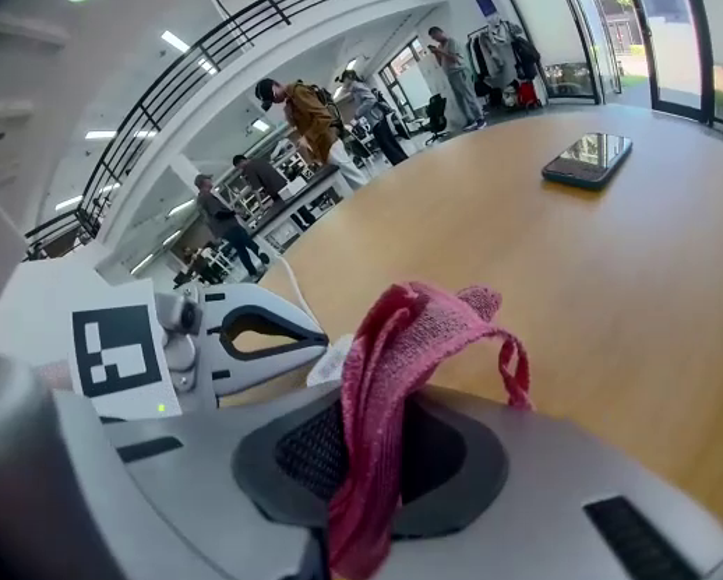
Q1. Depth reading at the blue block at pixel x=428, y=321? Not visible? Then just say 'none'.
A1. none

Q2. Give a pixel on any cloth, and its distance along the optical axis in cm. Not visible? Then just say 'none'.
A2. x=381, y=397, 8.4 centimeters

